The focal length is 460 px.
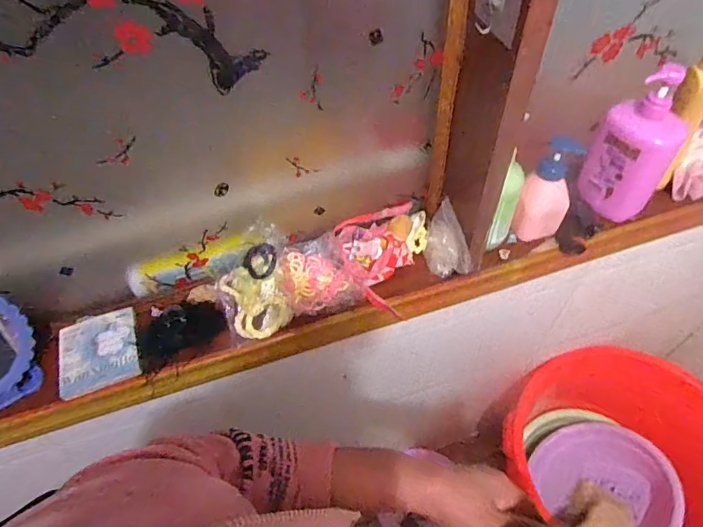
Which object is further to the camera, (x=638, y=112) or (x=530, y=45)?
(x=638, y=112)

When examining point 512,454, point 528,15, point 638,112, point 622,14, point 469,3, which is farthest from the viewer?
point 512,454

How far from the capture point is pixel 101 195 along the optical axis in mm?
532

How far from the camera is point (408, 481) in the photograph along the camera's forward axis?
45.5 cm

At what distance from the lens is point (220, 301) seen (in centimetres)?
64.1

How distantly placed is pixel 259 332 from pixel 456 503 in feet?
1.057

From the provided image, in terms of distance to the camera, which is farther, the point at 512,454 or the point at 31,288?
the point at 512,454

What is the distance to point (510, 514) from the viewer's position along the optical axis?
17.54 inches

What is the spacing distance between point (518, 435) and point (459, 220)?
624 mm

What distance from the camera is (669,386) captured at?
42.48 inches

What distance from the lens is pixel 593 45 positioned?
1.877 ft

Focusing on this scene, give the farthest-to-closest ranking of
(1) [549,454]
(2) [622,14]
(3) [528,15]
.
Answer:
(1) [549,454] > (2) [622,14] > (3) [528,15]

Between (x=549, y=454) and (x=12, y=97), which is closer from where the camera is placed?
(x=12, y=97)

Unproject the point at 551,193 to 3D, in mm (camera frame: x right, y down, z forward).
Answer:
(278, -97, 642)

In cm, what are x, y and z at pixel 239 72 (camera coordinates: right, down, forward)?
(-11.4, -19.4, 47.0)

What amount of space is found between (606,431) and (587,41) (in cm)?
102.7

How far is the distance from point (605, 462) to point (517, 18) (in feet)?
3.964

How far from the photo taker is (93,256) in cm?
62.6

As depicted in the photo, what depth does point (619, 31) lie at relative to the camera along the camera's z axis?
567 mm

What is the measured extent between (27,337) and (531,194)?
70.1 cm

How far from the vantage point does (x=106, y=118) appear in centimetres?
47.7

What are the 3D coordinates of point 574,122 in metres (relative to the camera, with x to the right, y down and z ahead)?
(0.315, -0.200, 0.651)

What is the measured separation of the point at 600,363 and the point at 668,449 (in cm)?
23.1
